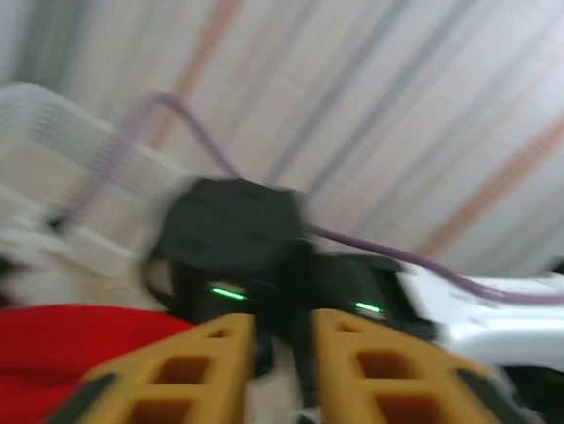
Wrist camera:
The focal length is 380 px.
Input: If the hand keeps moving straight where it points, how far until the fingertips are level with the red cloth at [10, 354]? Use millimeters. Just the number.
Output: 35
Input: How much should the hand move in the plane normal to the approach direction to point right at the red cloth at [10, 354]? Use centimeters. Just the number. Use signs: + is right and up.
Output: (-10.8, -5.2)
